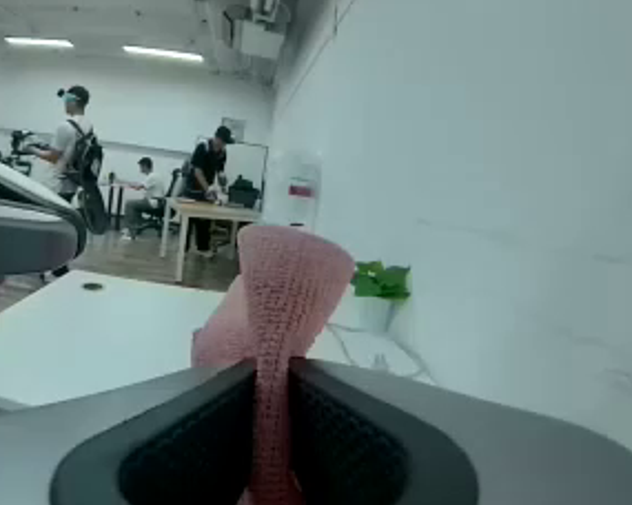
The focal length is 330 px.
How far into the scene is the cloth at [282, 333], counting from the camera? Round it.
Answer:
Maybe 11 cm.
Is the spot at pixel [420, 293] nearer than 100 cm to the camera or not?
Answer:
yep
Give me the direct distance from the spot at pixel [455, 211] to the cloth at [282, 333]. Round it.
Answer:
Roughly 69 cm in a straight line.
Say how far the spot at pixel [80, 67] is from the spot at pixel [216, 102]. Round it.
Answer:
It comes to 220 cm.
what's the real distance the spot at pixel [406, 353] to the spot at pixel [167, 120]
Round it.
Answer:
roughly 467 cm
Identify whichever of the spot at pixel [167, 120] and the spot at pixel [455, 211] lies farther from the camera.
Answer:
That would be the spot at pixel [167, 120].
